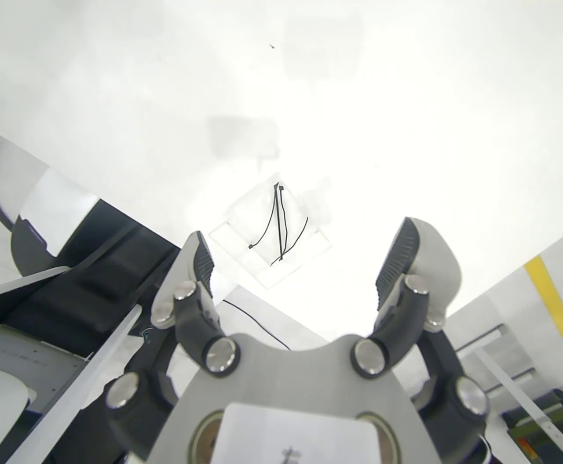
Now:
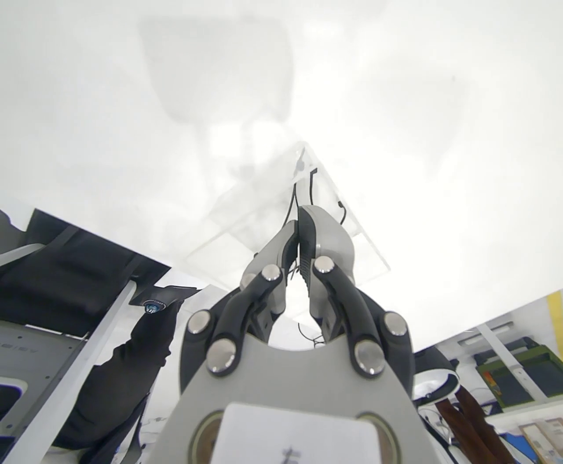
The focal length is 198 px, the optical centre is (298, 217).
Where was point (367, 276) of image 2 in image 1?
[332, 270]
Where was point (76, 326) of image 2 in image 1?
[83, 345]
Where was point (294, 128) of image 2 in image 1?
[272, 166]
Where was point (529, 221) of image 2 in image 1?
[438, 225]
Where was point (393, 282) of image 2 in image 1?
[353, 276]
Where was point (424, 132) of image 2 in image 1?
[348, 168]
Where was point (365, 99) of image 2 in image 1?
[310, 151]
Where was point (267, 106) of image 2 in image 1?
[257, 155]
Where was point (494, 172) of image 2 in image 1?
[398, 190]
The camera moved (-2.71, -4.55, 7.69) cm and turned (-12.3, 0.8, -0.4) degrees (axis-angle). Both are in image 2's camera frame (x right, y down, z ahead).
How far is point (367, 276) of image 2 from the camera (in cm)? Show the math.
Match in image 1: (332, 270)
Lens distortion: small
Corrected for the turn = (332, 270) rotated by (12.3, -0.8, 0.4) degrees = (328, 226)
Shift in y = 226 - 276 = -50 px
Pixels from centre = 226 - 217 = 9 px
Depth = (focal length * move down - pixels from centre * move ahead) / shift = (198 * (-4.55) - 9 * 7.69) / (-50) = (-900.9 - 69.21) / (-50) = -970.11 / (-50) = 19.4 cm
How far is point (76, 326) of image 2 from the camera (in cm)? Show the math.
Match in image 1: (83, 345)
Lens distortion: small
Corrected for the turn = (83, 345) rotated by (12.3, -0.8, 0.4) degrees = (99, 291)
Shift in y = 291 - 326 = -35 px
Pixels from centre = 291 - 217 = 74 px
Depth = (focal length * move down - pixels from centre * move ahead) / shift = (198 * (-4.55) - 74 * 7.69) / (-35) = (-900.9 - 569.06) / (-35) = -1469.96 / (-35) = 42.0 cm
